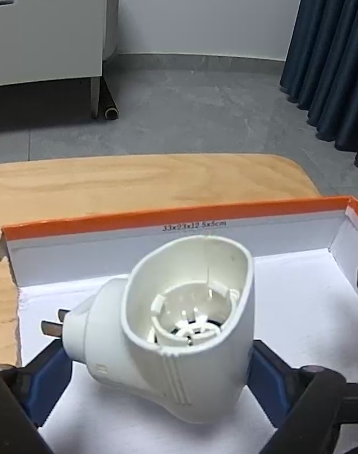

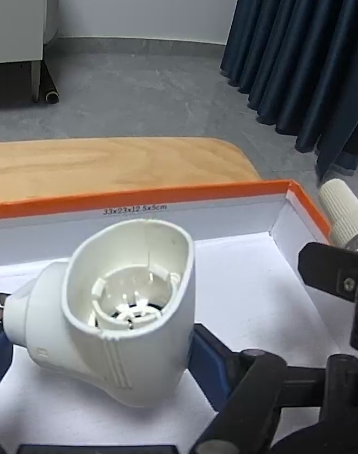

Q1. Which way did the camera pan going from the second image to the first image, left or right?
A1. Left

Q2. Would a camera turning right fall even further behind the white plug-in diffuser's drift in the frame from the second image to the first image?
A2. No

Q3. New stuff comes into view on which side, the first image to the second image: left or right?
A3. Right

